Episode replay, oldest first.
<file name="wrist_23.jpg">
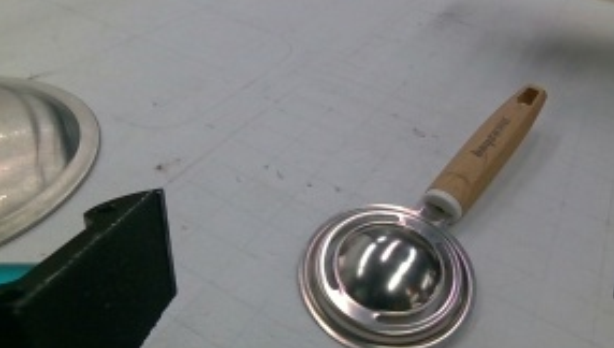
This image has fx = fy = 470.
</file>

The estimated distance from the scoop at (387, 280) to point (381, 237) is 2.5 centimetres.
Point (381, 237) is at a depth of 21.0 centimetres.
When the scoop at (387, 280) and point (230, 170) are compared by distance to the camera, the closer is the scoop at (387, 280).
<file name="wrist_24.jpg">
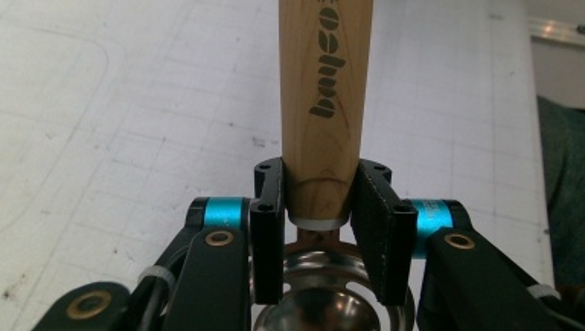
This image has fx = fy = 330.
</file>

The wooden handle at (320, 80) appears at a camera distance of 8.0 centimetres.
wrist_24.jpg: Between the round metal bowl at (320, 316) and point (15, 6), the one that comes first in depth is the round metal bowl at (320, 316).
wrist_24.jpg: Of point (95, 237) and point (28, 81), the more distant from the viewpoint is point (28, 81).
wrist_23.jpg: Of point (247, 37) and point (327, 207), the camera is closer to point (327, 207).
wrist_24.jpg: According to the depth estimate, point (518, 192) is 18.6 centimetres from the camera.
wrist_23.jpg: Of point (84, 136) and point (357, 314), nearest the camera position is point (357, 314).
